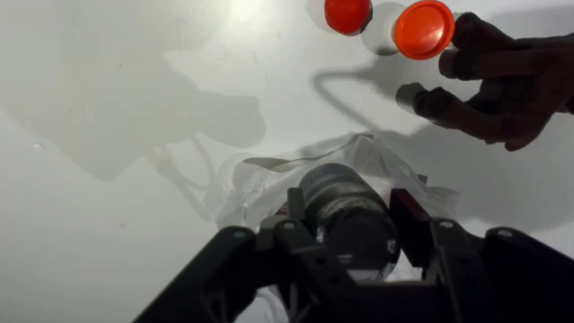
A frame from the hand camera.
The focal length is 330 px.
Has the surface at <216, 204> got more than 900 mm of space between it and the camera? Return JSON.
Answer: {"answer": false}
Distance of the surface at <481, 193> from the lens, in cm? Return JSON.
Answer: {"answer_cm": 40.6}
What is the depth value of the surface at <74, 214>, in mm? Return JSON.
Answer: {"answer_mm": 475}
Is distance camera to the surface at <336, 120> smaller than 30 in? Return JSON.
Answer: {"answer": true}
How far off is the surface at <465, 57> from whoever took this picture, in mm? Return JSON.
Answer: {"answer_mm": 325}
